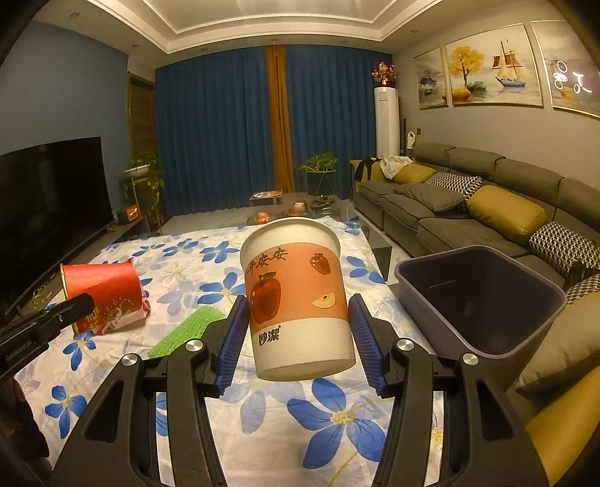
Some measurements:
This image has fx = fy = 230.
does the bin located at (484,300) sit further than 20 centimetres away from the lens
yes
Given 6.8 centimetres, is the white cup located at (298,300) nearer the camera than that?
no
distance from camera to pixel (295,94) in cm?
about 277.3 centimetres
Measure pixel (147,107) to the bin located at (484,300), straight line. Answer in cm.
about 386.5 centimetres
